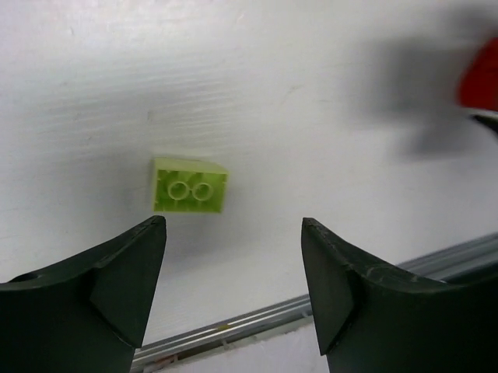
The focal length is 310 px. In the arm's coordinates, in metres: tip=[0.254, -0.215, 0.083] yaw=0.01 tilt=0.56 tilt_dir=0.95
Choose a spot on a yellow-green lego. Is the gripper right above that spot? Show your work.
Yellow-green lego: at (187, 186)
Where the gripper would land: (204, 178)
Error right in the image ≈ -0.011 m
Error up in the image ≈ -0.004 m
Image right, in the arm's axes = (cos(yaw), sin(yaw)) = (cos(0.01), sin(0.01)) = (1.000, 0.010)
Image up, in the arm's axes = (-sin(yaw), cos(yaw)) = (-0.010, 1.000)
Move = error right * image right + error up * image up = -0.011 * (1.000, 0.010) + (-0.004) * (-0.010, 1.000) = (-0.011, -0.004) m
Goal = tip + move = (0.254, -0.215) + (-0.011, -0.004) = (0.243, -0.219) m
Length of the move = sqrt((-0.011)^2 + (-0.004)^2) = 0.012 m
Lined up (within 0.02 m)? 0.012 < 0.02, so yes
